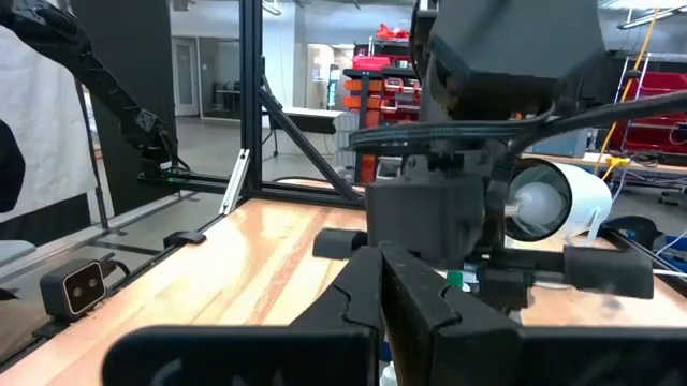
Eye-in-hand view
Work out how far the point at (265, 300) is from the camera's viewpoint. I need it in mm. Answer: 415mm.
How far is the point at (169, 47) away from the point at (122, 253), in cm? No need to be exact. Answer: 176cm.
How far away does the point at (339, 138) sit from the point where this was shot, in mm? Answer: 2812mm.
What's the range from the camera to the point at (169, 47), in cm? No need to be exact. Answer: 287cm.
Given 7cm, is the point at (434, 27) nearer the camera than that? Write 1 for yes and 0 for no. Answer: 0
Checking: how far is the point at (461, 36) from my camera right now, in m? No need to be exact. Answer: 0.14m.
